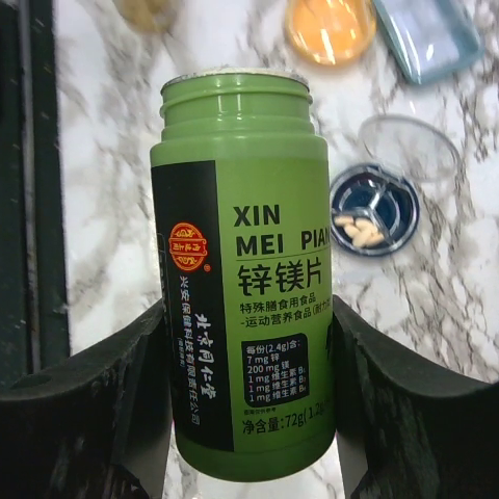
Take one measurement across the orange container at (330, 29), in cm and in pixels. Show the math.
Physical size: about 7.3 cm
Edge pixels: (286, 33), (374, 33)
Size in pixels = 374 - 286 = 88 px
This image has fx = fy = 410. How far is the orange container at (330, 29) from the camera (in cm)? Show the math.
Distance from the camera = focal length * physical size / size in pixels = 410 * 7.3 / 88 = 34.0 cm
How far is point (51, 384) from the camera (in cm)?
7.3
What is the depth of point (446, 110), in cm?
34.3
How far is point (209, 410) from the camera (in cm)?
10.3
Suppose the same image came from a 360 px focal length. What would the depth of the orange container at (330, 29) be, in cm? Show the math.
Distance from the camera = focal length * physical size / size in pixels = 360 * 7.3 / 88 = 29.9 cm
